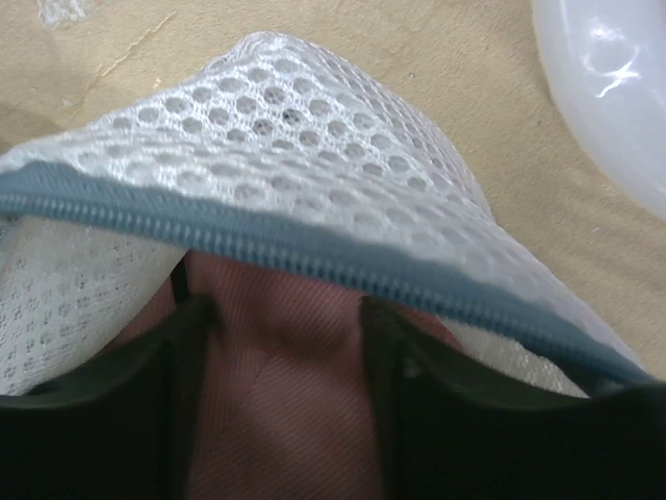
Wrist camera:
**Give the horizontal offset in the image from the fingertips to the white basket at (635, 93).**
Right by 4.3 cm.

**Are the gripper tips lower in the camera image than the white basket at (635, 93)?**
Yes.

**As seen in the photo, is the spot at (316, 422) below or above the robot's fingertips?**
Below.

